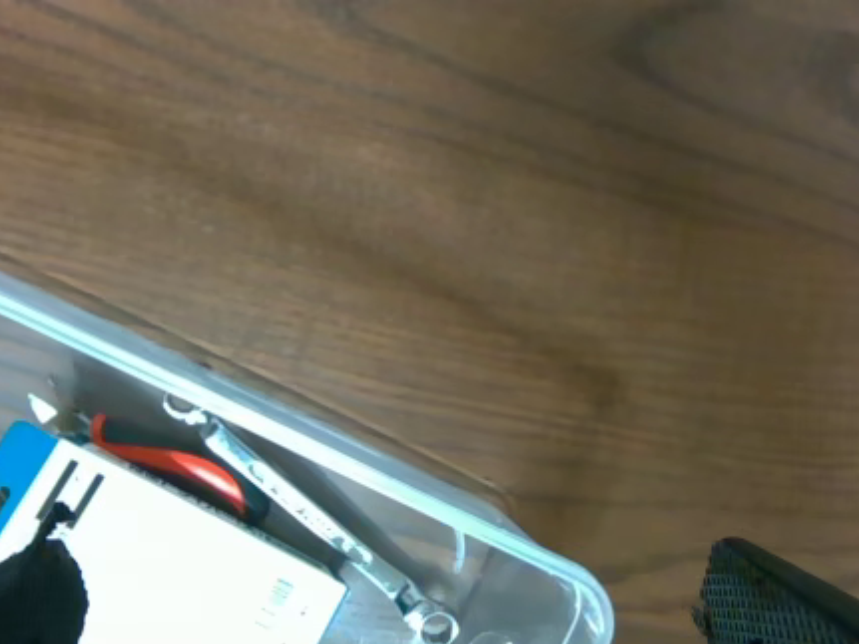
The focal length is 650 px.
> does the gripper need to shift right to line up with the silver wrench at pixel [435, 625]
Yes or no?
yes
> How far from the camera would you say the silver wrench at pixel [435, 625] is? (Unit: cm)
30.1
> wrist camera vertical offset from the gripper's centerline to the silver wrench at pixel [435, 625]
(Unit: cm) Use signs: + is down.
16.8
